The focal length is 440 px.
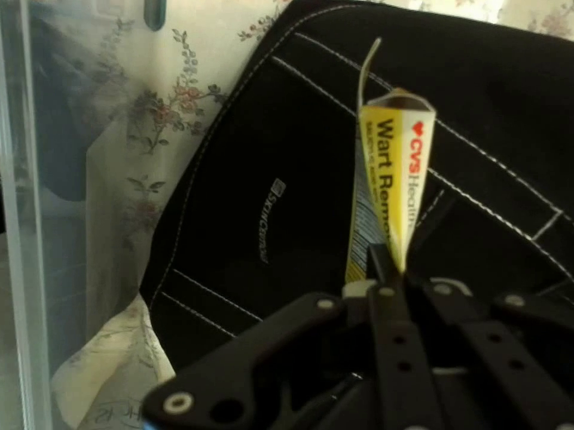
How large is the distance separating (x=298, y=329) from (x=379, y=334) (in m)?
0.021

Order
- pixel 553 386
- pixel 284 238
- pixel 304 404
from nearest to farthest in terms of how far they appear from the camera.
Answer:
pixel 553 386, pixel 304 404, pixel 284 238

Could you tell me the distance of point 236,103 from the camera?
33.9 centimetres

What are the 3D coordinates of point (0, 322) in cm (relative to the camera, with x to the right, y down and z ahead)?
(-19.0, 7.2, 30.4)

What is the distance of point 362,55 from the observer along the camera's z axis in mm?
275

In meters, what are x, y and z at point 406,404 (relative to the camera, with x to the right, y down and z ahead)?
(0.021, 0.033, 0.074)

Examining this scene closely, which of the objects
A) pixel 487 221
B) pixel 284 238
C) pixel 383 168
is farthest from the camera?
pixel 284 238

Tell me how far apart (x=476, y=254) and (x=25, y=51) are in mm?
221

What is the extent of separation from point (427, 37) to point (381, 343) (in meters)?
0.226

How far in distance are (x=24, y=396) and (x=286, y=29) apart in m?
0.276

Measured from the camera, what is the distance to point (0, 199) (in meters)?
0.380

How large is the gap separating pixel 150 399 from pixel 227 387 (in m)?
0.015

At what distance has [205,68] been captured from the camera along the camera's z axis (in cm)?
40.1

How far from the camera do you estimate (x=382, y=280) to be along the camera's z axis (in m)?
0.134

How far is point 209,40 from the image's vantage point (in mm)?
390

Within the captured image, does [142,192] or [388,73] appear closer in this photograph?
[388,73]

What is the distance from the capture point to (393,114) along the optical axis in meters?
0.144

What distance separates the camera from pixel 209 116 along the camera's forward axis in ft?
1.383

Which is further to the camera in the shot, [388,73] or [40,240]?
[388,73]

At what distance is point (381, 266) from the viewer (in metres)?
0.144

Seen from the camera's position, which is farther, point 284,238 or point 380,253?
point 284,238

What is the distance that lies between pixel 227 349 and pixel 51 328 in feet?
0.401

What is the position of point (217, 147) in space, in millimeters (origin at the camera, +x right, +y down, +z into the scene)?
(-54, -53, 351)
